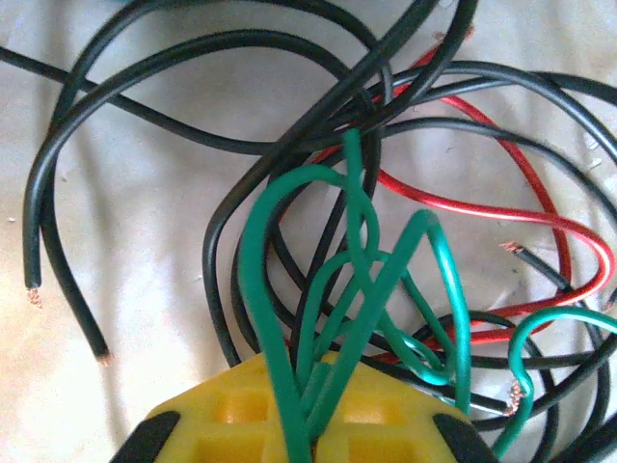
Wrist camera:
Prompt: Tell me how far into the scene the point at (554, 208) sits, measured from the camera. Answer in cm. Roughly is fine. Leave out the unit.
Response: 12

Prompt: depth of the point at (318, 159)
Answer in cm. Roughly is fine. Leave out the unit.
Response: 11

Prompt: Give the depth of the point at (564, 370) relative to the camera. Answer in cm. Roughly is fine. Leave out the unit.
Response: 12

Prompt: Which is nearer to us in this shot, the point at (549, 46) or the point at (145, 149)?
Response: point at (145, 149)

